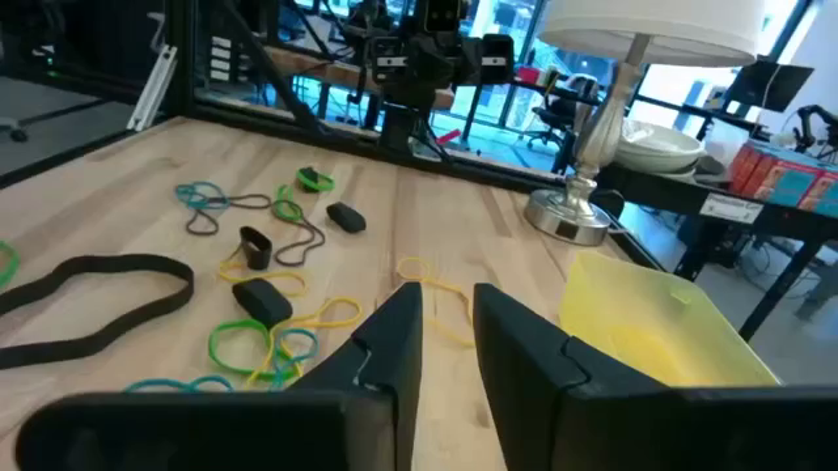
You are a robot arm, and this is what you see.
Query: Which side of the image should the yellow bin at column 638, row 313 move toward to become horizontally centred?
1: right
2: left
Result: 2
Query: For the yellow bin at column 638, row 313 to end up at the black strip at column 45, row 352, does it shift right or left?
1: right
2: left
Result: 2
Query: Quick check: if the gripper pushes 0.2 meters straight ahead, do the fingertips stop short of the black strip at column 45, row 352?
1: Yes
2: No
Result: 2
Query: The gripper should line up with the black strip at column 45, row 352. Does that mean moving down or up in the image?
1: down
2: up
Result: 1
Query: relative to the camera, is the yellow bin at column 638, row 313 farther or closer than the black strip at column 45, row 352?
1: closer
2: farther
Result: 2
